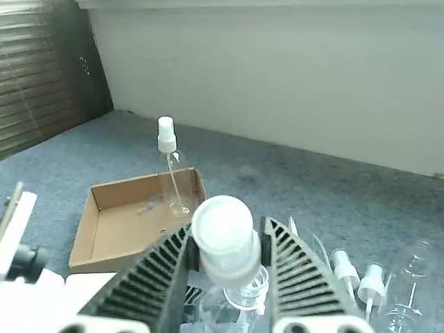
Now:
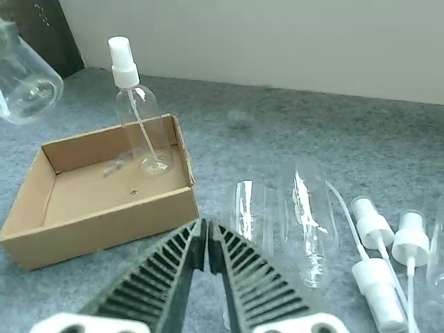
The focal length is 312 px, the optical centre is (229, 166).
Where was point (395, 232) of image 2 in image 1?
[361, 279]
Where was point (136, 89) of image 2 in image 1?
[173, 154]
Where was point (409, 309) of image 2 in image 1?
out of view
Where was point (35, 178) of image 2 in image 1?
[87, 215]
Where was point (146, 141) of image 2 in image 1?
[174, 188]
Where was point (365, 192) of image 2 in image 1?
[344, 244]
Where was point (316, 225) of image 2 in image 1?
hidden
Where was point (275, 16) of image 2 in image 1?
[281, 91]
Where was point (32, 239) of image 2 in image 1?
[93, 267]
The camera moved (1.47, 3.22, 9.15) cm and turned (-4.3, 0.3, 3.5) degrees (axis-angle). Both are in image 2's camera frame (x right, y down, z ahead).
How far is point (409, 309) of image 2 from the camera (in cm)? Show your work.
Same point in image 1: out of view, so can't triangulate
Depth by eye ≈ 18.7 cm
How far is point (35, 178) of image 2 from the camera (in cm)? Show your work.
Same point in image 1: (87, 215)
Lens distortion: small
With the camera's turn undone = (87, 215) rotated by (4.3, -0.3, -3.5) degrees = (89, 200)
Shift in x = 89 − 35 = 54 px
Pixels from centre = 89 − 229 = -140 px
Depth = (focal length × move right − pixels from centre × move ahead) ÷ shift = (312 × 1.47 − (-140) × 9.15) ÷ 54 = (458.64 − (-1281)) ÷ 54 = 1739.64 ÷ 54 = 32.2 cm
